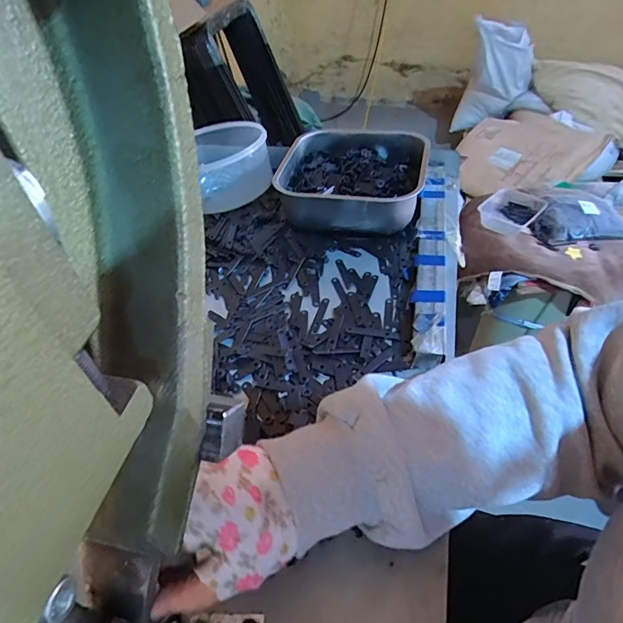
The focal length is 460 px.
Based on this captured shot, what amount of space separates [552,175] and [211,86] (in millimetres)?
1326

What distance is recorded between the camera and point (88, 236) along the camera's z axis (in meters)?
0.14

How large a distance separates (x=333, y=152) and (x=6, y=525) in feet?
1.99

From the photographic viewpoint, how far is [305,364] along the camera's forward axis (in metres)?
0.43

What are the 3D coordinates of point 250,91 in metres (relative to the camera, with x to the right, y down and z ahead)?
(-0.241, -0.861, 1.792)

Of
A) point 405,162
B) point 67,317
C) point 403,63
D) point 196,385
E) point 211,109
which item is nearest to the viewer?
point 67,317

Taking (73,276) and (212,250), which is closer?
(73,276)

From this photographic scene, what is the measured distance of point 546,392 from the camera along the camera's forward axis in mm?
283

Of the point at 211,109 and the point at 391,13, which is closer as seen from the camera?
the point at 211,109

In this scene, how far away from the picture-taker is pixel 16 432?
3.67 inches

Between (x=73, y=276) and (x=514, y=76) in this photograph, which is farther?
(x=514, y=76)

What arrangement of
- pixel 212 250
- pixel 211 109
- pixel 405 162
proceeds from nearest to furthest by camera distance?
pixel 212 250
pixel 405 162
pixel 211 109

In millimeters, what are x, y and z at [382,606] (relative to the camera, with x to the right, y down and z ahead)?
(46, 190, 294)

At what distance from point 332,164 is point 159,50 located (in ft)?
1.65

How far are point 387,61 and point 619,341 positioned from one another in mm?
2668

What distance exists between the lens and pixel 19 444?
9.4 cm

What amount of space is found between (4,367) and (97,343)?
0.220 feet

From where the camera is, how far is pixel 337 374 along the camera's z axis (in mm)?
419

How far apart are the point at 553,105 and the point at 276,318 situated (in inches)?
83.00

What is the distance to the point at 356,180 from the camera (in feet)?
1.88

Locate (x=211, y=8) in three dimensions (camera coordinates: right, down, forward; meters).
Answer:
(-0.308, -0.928, 1.400)

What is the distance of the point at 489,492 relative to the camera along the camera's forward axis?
28.3 centimetres

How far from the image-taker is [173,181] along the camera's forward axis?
0.14 meters
